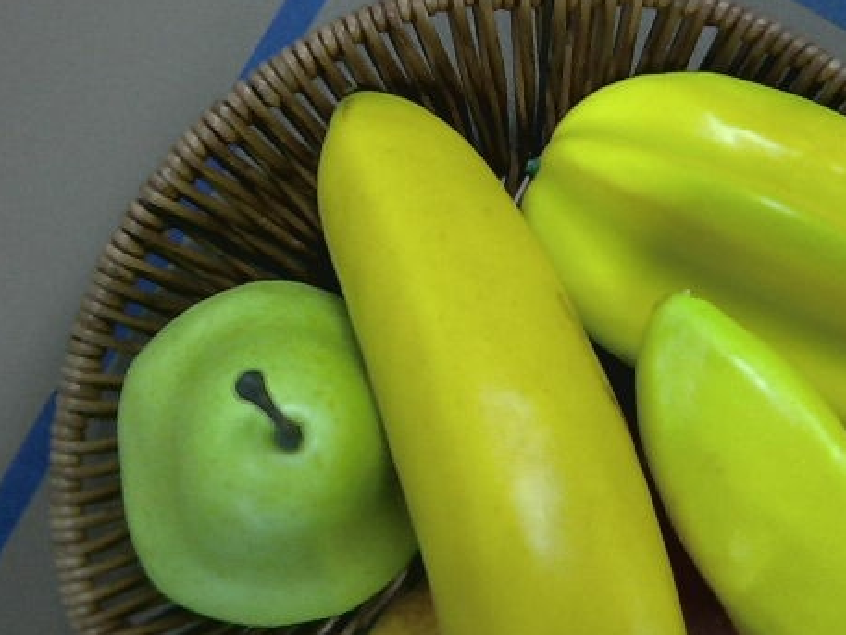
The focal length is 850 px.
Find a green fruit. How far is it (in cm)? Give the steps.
Location: (265, 510)
Endpoints: (203, 302), (297, 620)
Apparent span = sqrt((297 - 203)**2 + (620 - 302)**2) = 332 px
Actual span ~ 6.9 cm
Depth = focal length * actual span / apparent span = 850 * 6.9 / 332 = 17.7 cm
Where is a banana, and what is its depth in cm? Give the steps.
Location: (508, 435)
Endpoints: (387, 434), (602, 372)
Apparent span = sqrt((602 - 387)**2 + (434 - 372)**2) = 224 px
Actual span ~ 4.1 cm
Depth = focal length * actual span / apparent span = 850 * 4.1 / 224 = 15.6 cm
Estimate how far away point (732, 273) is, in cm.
17.4
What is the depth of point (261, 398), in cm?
16.2
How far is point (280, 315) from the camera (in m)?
0.176
